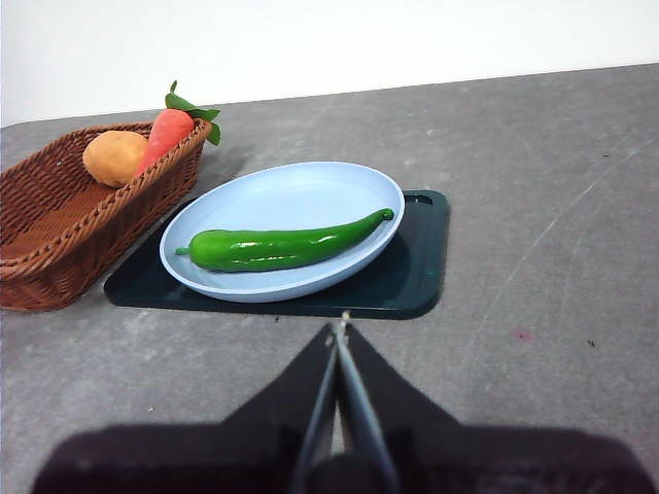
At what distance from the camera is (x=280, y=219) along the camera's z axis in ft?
1.36

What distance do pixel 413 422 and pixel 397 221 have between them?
0.27 metres

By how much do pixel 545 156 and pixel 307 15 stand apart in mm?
417

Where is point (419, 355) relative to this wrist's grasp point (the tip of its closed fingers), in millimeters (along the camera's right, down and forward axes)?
(47, 36, 152)

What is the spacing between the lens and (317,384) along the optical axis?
0.09 metres

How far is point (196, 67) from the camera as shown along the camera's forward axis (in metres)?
0.76

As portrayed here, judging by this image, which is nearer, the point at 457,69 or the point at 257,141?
the point at 257,141

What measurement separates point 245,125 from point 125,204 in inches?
13.33

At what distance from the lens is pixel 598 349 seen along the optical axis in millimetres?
257

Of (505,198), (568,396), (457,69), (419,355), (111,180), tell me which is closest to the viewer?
(568,396)

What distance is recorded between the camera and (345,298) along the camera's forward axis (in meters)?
0.32

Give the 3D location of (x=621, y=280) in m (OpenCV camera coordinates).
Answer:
(0.181, 0.022, 0.298)

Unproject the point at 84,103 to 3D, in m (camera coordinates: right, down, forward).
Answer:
(-0.449, -0.253, 0.829)

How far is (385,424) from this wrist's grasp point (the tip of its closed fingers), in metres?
0.04

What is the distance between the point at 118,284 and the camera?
1.243ft

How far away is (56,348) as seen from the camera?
33.2cm

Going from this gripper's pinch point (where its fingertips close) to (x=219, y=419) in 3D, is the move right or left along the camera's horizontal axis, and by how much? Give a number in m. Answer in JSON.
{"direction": "left", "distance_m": 0.067}

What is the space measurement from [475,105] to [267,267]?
392 millimetres

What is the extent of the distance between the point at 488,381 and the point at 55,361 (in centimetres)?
28.5

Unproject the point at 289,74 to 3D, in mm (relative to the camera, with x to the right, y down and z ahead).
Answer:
(-75, -269, 731)

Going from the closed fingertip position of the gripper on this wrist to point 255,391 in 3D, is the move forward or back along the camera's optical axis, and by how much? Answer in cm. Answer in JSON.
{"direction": "forward", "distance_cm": 15.0}

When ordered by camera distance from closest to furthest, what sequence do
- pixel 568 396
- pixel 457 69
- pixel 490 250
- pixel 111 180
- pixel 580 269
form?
pixel 568 396 < pixel 580 269 < pixel 490 250 < pixel 111 180 < pixel 457 69

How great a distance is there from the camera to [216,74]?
754 millimetres

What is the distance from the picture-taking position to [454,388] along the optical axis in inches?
9.94

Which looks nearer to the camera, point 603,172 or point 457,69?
point 603,172

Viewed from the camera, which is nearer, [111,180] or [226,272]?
[226,272]

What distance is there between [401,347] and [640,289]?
0.15m
